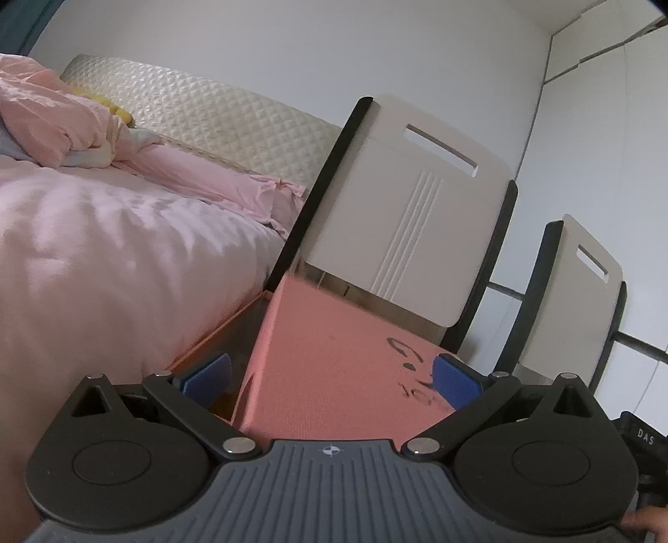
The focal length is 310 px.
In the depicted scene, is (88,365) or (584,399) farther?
(88,365)

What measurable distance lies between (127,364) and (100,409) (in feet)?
0.185

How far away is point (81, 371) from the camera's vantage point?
0.093 meters

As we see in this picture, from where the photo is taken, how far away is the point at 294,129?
3.865ft

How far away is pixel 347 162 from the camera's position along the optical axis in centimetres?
48.0

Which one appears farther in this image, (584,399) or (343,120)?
(343,120)

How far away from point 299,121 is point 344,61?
1.433 ft

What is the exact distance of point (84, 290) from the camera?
0.116m

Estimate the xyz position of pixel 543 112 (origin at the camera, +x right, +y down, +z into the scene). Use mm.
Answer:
(1150, -917, 1221)

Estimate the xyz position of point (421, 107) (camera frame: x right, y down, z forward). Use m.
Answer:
(0.427, -0.828, 1.283)

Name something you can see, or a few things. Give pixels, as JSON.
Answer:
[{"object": "pink box lid", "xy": [334, 359]}]

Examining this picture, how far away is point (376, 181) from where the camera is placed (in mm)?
485

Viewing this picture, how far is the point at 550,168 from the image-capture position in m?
1.079

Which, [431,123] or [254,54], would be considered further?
[254,54]

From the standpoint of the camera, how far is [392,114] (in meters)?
0.482

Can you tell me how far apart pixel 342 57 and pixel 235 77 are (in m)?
0.521

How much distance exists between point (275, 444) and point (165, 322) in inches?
5.60

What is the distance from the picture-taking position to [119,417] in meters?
0.060
